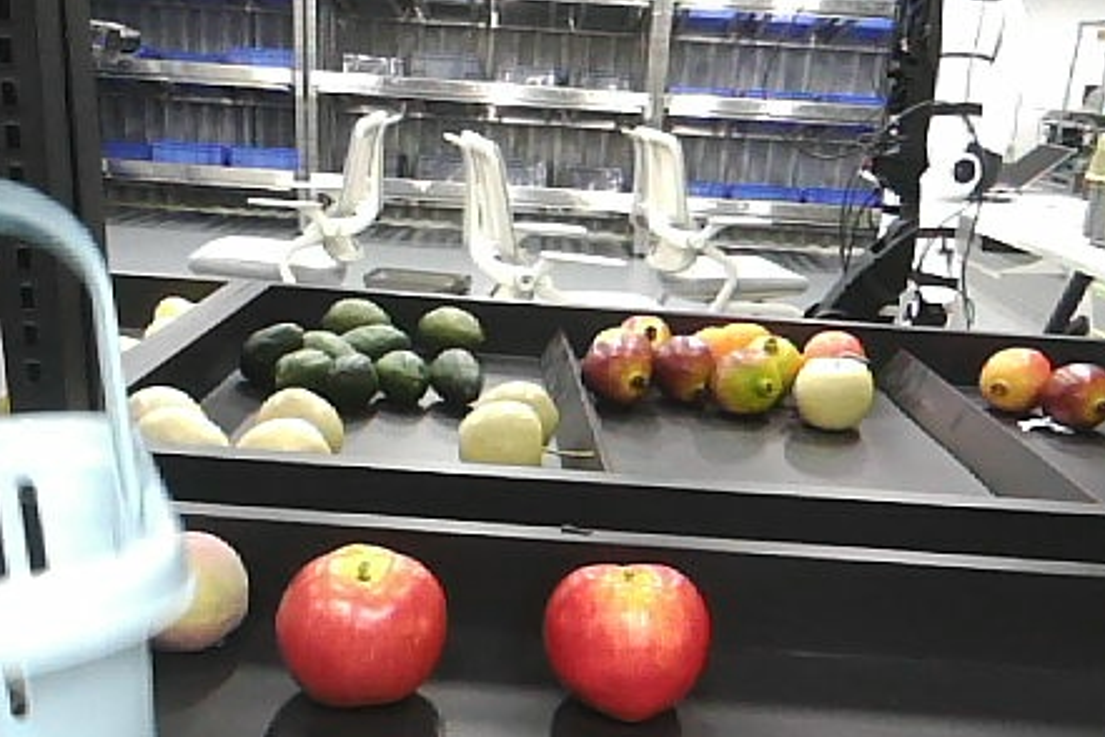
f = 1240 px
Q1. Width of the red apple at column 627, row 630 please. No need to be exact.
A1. 9 cm

